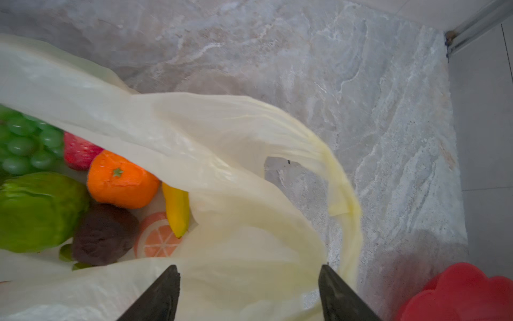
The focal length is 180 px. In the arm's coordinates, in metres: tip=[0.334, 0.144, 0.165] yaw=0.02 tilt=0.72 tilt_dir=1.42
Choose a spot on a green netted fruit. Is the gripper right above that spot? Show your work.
Green netted fruit: pixel (39, 211)
Spot straight below the gripper: (228, 241)
Gap right in the picture ≈ -0.179 m
Gap up in the picture ≈ 0.037 m
Picture right, in the arm's axes = (cos(yaw), sin(yaw)) = (cos(0.02), sin(0.02)) = (1.000, 0.020)
Picture up, in the arm's axes = (-sin(yaw), cos(yaw)) = (-0.020, 1.000)
Move = gap right · picture right + gap up · picture up = -0.179 · (1.000, 0.020) + 0.037 · (-0.020, 1.000) = (-0.180, 0.033) m
New position = tip + move = (0.334, 0.144) + (-0.180, 0.033) = (0.154, 0.177) m
Distance to move = √((-0.180)² + 0.033²) = 0.183 m
Lined up (within 0.02 m)? 0.183 ≥ 0.02, so no
